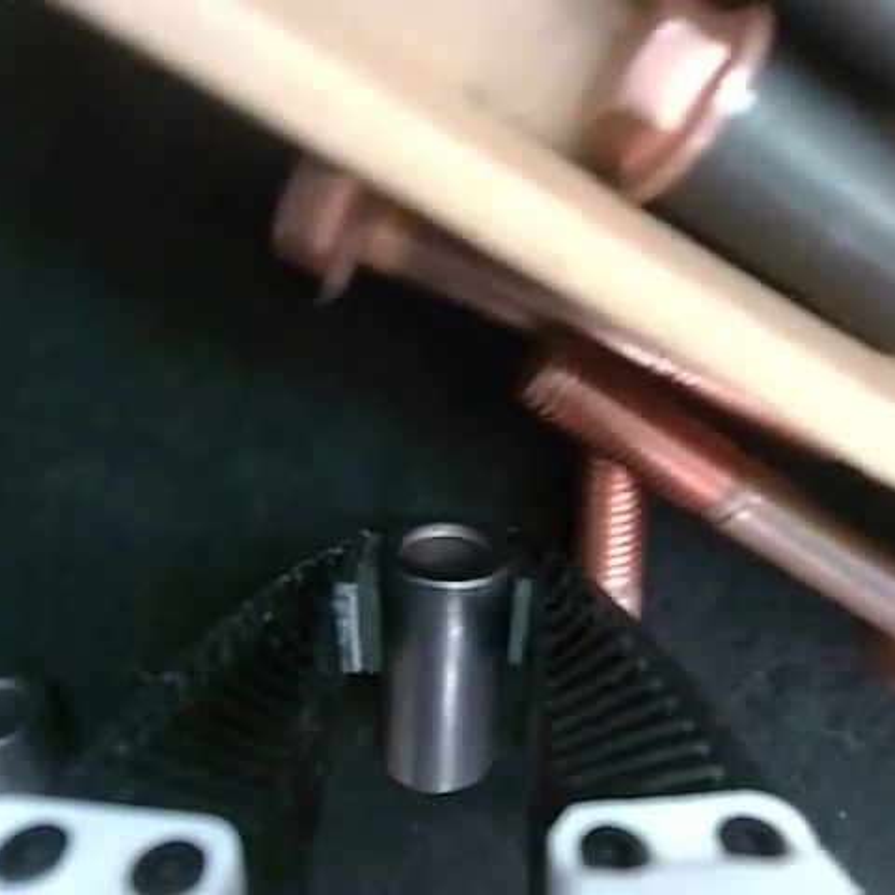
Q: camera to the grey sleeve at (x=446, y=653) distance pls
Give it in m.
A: The depth is 0.112m.
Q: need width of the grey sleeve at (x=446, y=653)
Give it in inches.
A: It measures about 0.7in.
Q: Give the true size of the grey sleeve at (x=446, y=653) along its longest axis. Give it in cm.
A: close to 3.8cm
